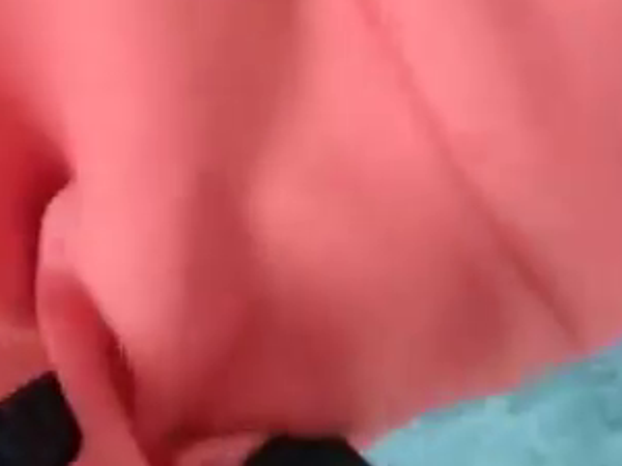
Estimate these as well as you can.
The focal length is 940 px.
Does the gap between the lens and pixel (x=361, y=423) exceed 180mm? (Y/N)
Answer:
N
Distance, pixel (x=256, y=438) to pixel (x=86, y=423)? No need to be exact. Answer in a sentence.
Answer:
My estimate is 21mm.
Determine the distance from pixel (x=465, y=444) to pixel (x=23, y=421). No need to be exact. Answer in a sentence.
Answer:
I get 60mm.
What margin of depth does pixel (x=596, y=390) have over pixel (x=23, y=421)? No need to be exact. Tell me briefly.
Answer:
Approximately 20mm.
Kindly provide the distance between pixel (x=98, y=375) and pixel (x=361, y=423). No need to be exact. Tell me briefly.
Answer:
Estimated: 34mm.
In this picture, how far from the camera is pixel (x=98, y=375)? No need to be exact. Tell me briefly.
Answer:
Roughly 115mm from the viewpoint.
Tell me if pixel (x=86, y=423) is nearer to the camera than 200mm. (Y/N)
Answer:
Y
